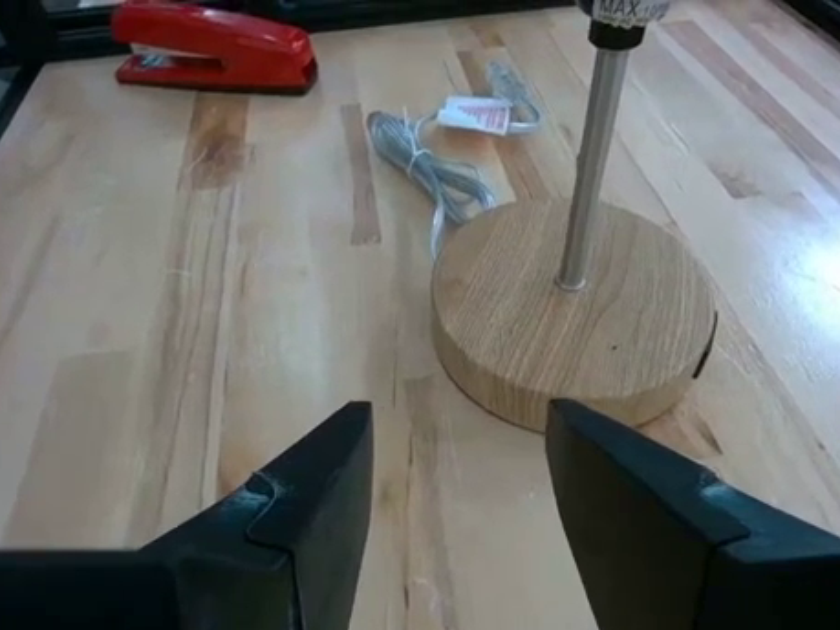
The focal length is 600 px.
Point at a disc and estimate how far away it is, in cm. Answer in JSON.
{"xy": [603, 345], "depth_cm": 27.4}
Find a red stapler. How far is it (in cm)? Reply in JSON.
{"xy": [204, 48], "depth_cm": 49.0}
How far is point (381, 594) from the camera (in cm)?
23.9
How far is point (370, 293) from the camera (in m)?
0.348
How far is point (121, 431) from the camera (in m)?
0.294
